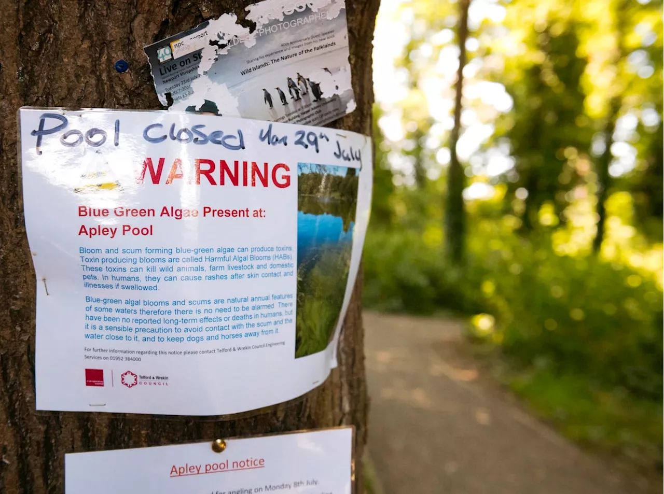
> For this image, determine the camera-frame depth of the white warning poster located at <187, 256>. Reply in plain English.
The distance between the lens and the white warning poster located at <187, 256> is 42.6 cm.
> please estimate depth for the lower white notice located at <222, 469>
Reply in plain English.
The scene depth at the lower white notice located at <222, 469> is 47.1 cm.
